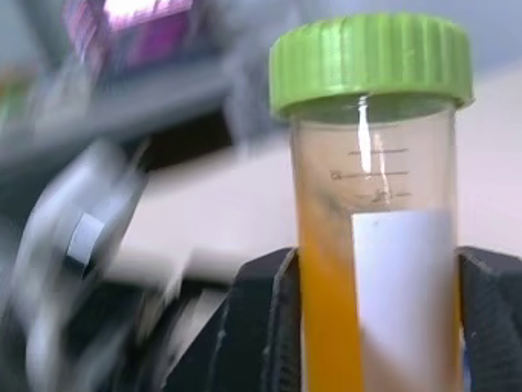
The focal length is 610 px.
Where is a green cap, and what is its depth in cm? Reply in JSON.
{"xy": [384, 52], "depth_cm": 8.9}
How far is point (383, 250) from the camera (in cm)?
9.5
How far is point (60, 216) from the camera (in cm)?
21.7
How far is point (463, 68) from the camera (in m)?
0.098
